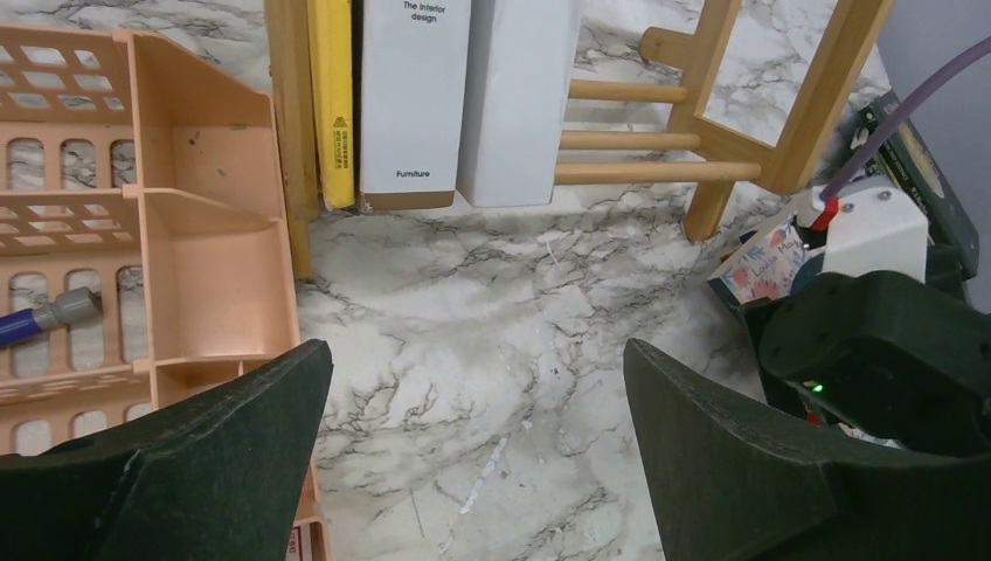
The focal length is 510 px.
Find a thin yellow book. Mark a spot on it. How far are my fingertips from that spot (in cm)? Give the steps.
Where the fingertips would meet: pixel (475, 350), depth ≈ 14.9 cm
Thin yellow book: pixel (328, 70), depth ≈ 19.2 cm
Forward = object depth - fingertip depth = 19.2 - 14.9 = 4.3 cm
Right of the fingertips ≈ -5.8 cm
Down from the fingertips ≈ -10.1 cm
Total distance = √(forward² + right² + down²) = √(4.3² + (-5.8)² + (-10.1)²) = 12.4 cm
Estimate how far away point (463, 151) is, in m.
0.235
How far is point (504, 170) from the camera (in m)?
0.236
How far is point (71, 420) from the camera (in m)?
0.270
